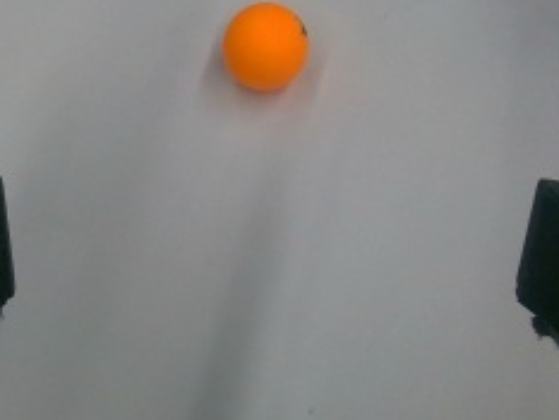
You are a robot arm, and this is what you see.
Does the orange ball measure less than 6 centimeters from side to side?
yes
